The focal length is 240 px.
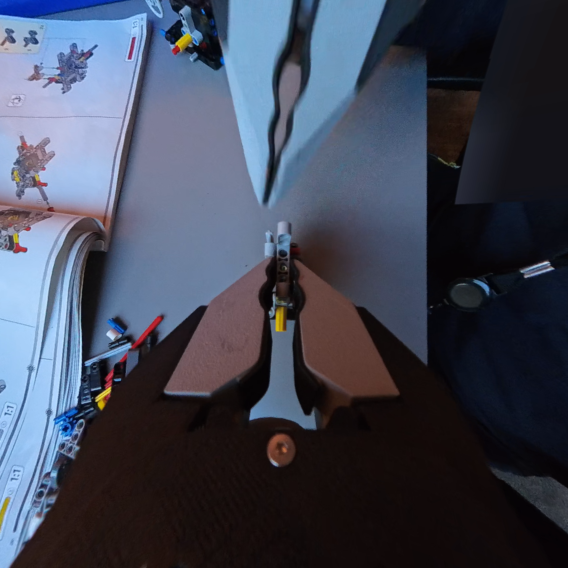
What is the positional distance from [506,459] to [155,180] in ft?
1.535

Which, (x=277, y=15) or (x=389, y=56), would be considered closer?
(x=277, y=15)

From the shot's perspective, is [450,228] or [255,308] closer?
[255,308]

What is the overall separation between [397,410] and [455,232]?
0.238m

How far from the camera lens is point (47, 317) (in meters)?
0.183

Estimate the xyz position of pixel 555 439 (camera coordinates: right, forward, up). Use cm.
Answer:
(22.0, 19.3, -12.6)

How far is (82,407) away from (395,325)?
0.258m

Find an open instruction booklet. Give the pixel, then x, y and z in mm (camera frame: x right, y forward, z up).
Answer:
(61, 123), at (-225, 242, 163)

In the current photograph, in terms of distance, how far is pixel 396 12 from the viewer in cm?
9.3

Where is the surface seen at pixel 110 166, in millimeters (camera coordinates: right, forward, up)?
(-166, 228, 113)

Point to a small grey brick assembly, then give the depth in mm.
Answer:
(282, 264), 132 mm

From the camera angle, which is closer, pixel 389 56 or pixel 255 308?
pixel 255 308

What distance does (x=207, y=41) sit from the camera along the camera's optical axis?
240mm

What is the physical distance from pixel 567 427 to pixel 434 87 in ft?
1.214

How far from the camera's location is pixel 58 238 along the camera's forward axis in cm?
18.0

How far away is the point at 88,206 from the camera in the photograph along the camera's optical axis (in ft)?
0.729

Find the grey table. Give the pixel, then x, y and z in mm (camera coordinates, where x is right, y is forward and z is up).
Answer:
(190, 190), at (-89, 228, 89)

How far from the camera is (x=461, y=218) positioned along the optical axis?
0.770ft

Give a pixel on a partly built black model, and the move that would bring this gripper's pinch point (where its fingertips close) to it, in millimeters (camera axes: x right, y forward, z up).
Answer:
[196,40], offset (-87, 85, 228)

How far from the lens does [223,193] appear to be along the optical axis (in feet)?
0.745

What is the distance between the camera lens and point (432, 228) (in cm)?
26.8
